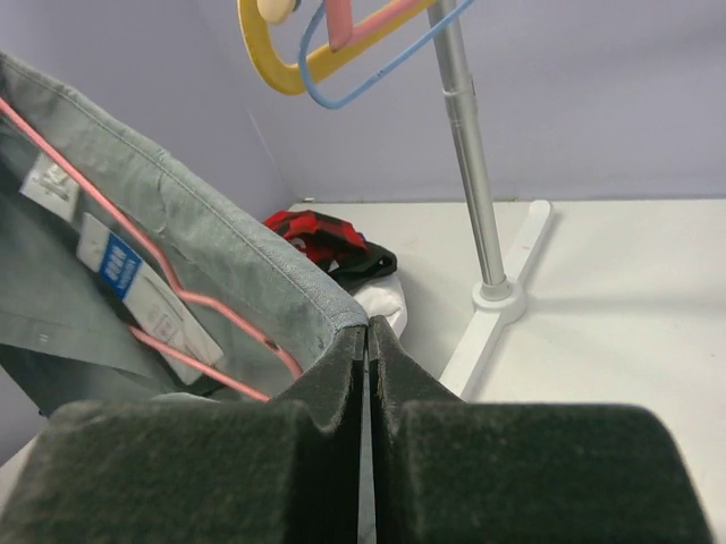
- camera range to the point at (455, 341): 0.499 meters.
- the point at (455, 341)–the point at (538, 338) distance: 0.088 meters.
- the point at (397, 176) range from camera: 0.829 meters.
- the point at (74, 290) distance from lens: 0.241 meters.
